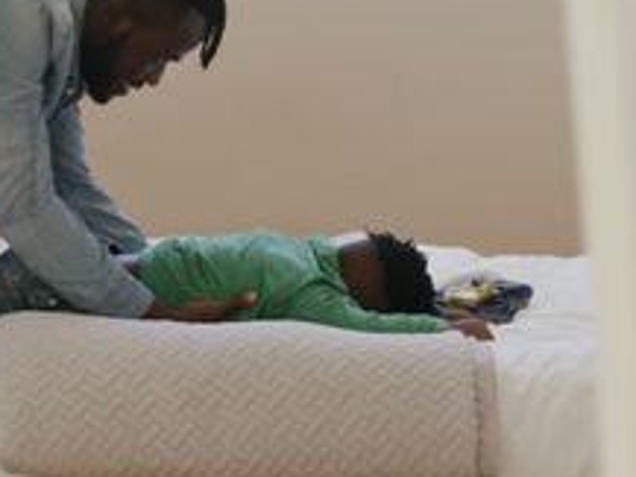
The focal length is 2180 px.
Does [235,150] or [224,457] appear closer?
[224,457]

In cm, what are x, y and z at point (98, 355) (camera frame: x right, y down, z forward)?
(-23, 12, 230)

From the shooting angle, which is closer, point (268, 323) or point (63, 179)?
point (268, 323)

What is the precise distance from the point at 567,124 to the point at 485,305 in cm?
172

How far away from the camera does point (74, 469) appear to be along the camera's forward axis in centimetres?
223

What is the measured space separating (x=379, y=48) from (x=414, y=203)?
339 mm

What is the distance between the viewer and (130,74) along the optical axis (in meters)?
2.62

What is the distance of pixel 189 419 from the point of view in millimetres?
2234

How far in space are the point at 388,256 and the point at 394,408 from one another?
25.1 inches

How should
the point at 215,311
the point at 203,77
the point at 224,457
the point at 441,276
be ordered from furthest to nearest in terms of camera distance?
the point at 203,77 > the point at 441,276 > the point at 215,311 > the point at 224,457

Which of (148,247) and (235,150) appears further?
(235,150)

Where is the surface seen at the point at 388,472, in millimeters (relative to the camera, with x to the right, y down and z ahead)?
(72, 239, 2244)

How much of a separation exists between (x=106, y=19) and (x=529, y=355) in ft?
2.15

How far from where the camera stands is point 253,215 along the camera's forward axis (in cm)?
463

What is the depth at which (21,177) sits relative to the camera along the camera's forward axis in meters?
2.37

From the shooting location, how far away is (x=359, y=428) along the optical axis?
224 centimetres

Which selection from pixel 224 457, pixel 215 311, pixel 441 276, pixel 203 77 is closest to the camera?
pixel 224 457

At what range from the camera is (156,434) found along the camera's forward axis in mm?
2229

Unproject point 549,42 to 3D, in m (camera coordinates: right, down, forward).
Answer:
(0.49, -0.42, 4.61)

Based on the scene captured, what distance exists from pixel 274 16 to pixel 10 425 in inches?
95.8

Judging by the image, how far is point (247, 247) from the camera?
2.79m

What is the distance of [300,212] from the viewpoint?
464 cm

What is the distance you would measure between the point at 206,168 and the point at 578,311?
1812mm
